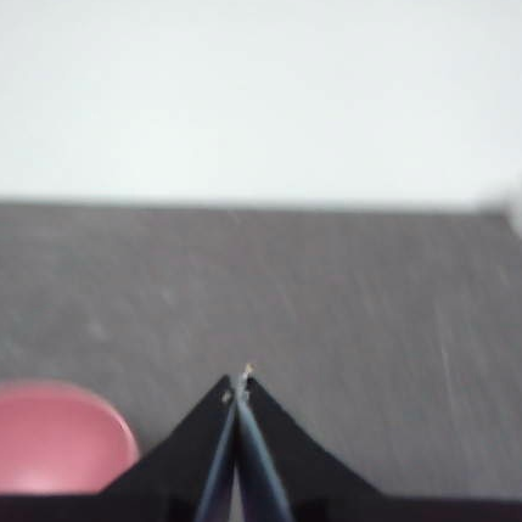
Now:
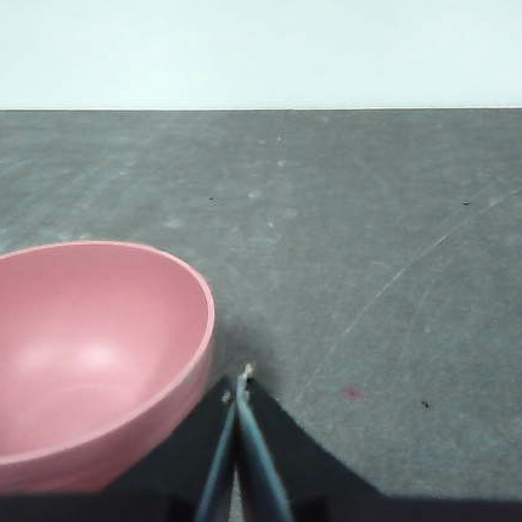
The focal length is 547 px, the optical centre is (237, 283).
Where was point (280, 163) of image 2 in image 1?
[194, 264]
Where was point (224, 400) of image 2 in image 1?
on the gripper
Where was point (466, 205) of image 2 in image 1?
[347, 307]
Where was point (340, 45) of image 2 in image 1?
[244, 153]
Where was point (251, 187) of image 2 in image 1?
[168, 291]
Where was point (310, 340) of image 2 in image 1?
hidden
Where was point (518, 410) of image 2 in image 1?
hidden
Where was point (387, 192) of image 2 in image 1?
[284, 295]
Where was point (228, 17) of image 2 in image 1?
[144, 127]
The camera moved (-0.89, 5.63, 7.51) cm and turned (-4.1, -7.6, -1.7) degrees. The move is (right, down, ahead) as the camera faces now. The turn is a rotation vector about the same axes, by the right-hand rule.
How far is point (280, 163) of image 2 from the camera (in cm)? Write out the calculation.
Same point in image 1: (194, 264)
Lens distortion: small
Corrected for the turn = (194, 264) rotated by (4.1, 7.6, 1.7) degrees = (268, 224)
Parallax in y = 224 - 163 = 61 px
Pixels from centre = 224 - 283 = -59 px
Depth = (focal length * move down - pixels from centre * move ahead) / parallax = (547 * 5.63 - (-59) * 7.51) / 61 = (3079.61 - (-443.09)) / 61 = 3522.7 / 61 = 57.7 cm
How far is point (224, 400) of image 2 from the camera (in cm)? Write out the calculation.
Same point in image 1: it moves with the camera, so can't triangulate
Depth by eye ≈ 11.3 cm
